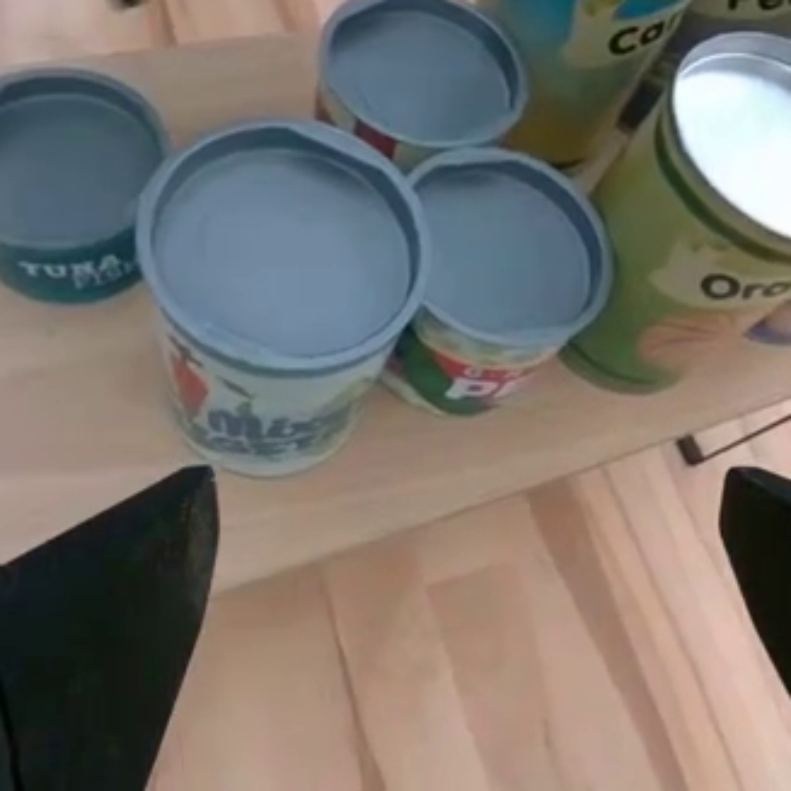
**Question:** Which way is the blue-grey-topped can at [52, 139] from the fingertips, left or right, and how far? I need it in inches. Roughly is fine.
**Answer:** 5 inches left, approximately.

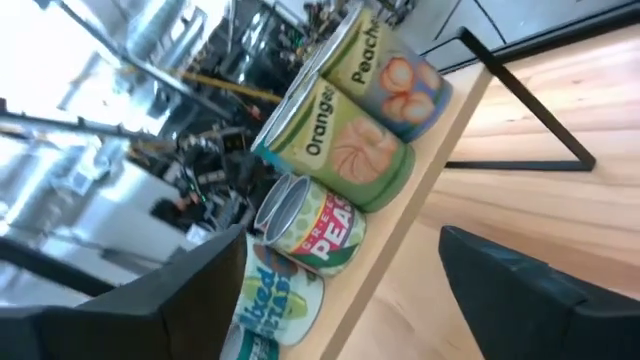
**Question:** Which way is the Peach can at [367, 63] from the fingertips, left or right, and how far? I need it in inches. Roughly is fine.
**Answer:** 1 inch right, approximately.

